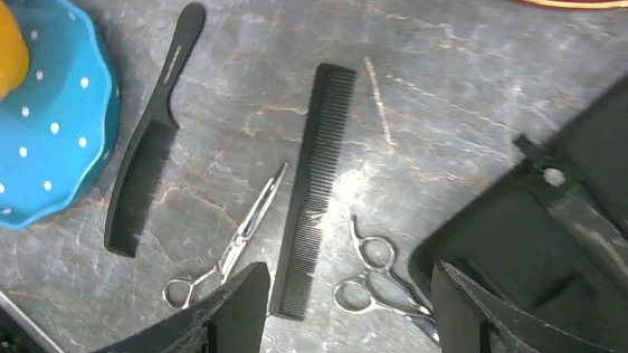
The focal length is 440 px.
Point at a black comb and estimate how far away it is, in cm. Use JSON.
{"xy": [145, 158], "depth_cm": 34.1}
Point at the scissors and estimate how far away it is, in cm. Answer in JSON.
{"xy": [249, 225], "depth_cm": 32.4}
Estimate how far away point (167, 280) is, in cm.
34.1
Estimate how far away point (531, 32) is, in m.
0.279
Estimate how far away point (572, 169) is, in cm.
26.5
